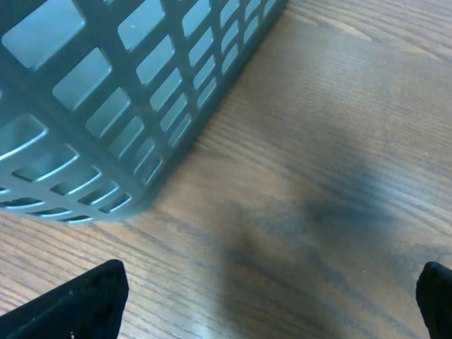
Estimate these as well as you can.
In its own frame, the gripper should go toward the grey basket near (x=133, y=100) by 6.3 cm left and 3.9 cm up.
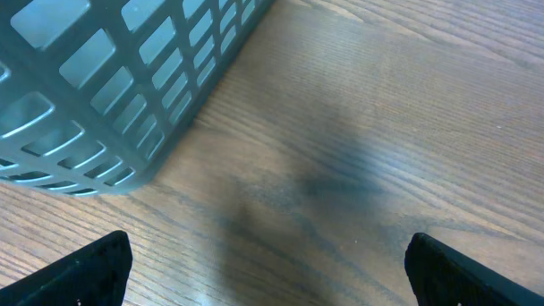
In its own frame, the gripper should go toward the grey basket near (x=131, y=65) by 6.1 cm left and 4.7 cm up.
